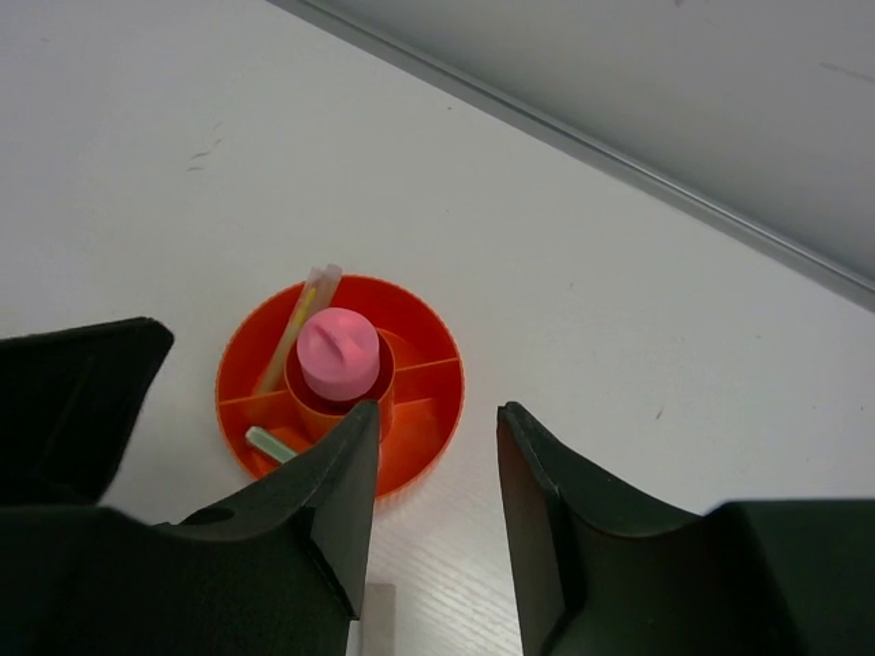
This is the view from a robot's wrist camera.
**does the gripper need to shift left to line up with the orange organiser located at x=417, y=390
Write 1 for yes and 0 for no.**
1

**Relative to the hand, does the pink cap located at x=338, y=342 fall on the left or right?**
Left

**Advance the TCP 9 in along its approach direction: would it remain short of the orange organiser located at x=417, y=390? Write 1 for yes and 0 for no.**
0

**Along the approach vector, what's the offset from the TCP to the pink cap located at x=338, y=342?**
90 mm

